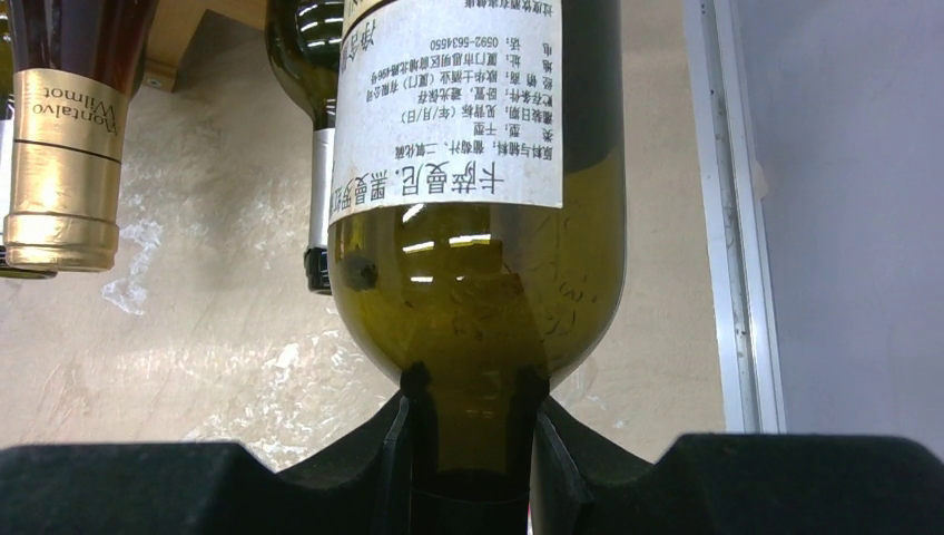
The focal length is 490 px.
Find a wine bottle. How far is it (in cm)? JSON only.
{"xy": [477, 233], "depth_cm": 9.1}
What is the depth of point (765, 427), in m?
0.27
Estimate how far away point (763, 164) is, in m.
0.30
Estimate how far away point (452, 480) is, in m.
0.10
